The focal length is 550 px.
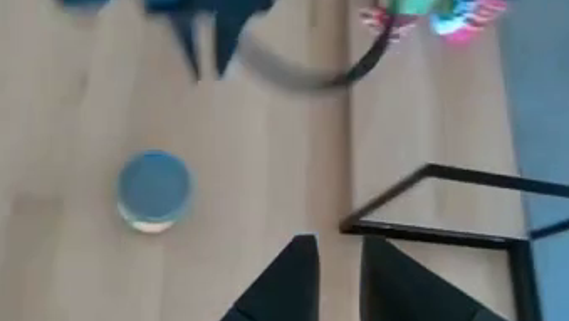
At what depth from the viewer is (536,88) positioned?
1962 mm

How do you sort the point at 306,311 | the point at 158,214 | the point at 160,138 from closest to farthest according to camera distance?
the point at 306,311 < the point at 158,214 < the point at 160,138

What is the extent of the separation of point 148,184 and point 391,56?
12.58 inches

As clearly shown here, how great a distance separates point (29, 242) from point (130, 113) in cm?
15.8

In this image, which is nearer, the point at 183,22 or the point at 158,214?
the point at 183,22

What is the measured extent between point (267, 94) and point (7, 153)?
0.271m

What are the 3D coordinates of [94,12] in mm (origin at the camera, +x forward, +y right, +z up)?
(583, -205, 159)

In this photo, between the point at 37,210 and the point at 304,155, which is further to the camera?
the point at 304,155

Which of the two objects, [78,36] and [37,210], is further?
[78,36]

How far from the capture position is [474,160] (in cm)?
60.6

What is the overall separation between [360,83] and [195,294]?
0.284 metres

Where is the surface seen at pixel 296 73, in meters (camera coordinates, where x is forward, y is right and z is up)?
(0.631, 0.013, 0.101)

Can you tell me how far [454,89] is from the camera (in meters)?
0.636

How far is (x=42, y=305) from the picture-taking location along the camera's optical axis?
46.5 cm

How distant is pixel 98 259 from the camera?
49.2cm

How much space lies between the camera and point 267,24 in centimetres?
64.7

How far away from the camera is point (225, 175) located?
22.05 inches

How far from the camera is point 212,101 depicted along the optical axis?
587 millimetres

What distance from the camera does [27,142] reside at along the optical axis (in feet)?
1.678

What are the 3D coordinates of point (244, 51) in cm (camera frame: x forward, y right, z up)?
(62.3, -4.6, 12.5)

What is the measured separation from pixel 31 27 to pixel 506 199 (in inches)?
21.13

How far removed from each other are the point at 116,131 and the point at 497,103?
0.436m

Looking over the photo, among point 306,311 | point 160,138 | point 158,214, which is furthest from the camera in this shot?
point 160,138
